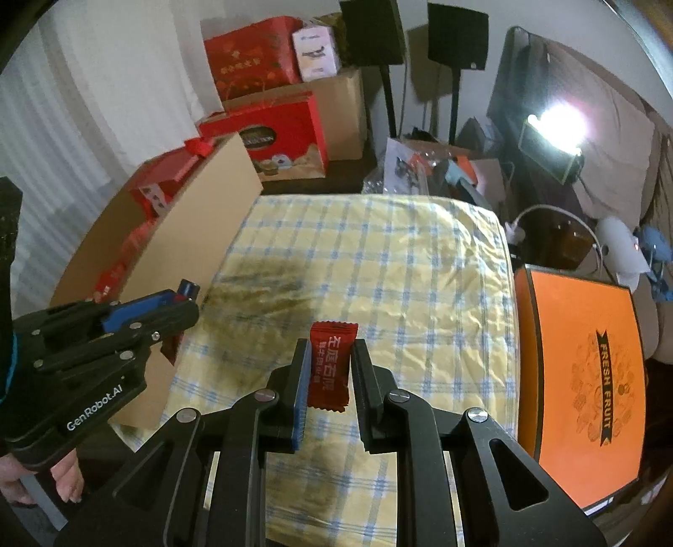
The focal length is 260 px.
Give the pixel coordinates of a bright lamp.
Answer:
(555,122)

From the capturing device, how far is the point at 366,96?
0.820 m

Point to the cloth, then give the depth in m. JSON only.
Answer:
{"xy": [379, 269], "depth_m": 0.283}

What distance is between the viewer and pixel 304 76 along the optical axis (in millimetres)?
544

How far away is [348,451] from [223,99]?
32.27 inches

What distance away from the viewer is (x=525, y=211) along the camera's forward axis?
389 mm

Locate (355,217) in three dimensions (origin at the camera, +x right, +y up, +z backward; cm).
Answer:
(3.3, 8.1, -33.4)

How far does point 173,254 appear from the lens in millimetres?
239

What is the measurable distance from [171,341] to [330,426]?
5.84 inches

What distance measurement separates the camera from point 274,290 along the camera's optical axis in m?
0.290

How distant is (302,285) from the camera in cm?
28.7

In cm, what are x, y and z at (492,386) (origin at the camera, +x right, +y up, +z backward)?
(15.1, -10.0, -19.2)

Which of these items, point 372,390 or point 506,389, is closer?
point 372,390

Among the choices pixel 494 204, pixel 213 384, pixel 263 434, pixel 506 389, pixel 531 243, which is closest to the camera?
pixel 263 434

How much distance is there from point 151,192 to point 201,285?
0.153 metres

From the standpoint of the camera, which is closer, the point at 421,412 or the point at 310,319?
the point at 421,412

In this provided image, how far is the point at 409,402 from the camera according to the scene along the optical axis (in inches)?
2.84

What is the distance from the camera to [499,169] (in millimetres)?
575

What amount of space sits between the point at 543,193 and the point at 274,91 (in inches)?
26.94
